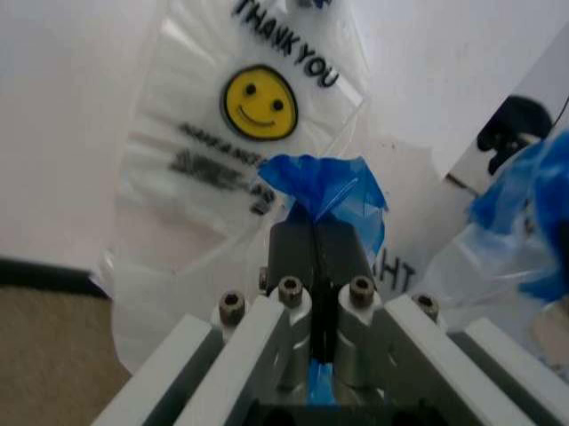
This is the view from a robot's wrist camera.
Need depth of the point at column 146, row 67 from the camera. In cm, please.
39.7

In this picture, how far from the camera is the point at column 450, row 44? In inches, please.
20.6

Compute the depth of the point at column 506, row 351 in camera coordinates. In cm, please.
6.7

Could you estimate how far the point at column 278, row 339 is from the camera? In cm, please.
7.9

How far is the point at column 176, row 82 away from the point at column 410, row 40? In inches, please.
15.4

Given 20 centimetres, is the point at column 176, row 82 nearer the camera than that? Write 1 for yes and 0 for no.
0

